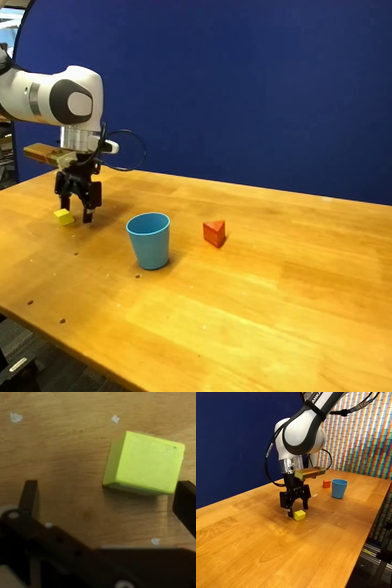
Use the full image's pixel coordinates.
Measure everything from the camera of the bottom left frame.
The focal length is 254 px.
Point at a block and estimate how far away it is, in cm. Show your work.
Location: (148, 464)
Edges: (108, 456), (179, 473)
Span in pixels = √((179 - 108)² + (473 - 456)²) = 73 px
Real span ≈ 4.3 cm
Depth = focal length · real span / span in pixels = 254 · 4.3 / 73 = 15.0 cm
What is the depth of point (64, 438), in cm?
17.1
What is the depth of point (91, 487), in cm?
17.4
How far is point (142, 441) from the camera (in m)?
0.148
